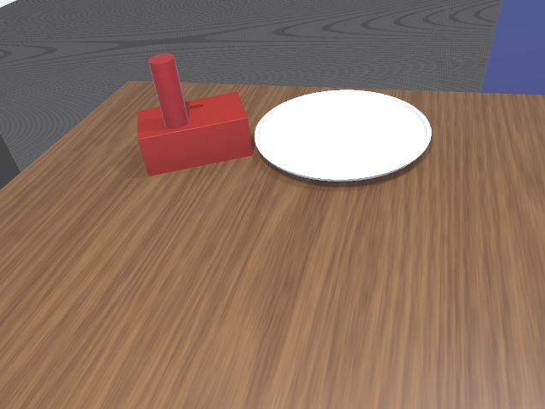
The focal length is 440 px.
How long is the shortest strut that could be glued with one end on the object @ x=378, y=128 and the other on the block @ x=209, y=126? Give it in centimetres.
0.4
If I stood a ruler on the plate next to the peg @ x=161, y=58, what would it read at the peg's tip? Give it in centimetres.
6.4
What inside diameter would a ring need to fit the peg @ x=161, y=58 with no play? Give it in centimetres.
2.3
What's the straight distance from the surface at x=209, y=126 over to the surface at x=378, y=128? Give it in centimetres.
17.3
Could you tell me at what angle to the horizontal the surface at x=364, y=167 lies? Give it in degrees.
4
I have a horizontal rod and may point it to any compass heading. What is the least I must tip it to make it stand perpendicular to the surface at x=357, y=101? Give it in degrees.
72
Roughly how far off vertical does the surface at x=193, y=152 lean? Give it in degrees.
0
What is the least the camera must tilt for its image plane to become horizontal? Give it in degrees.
51
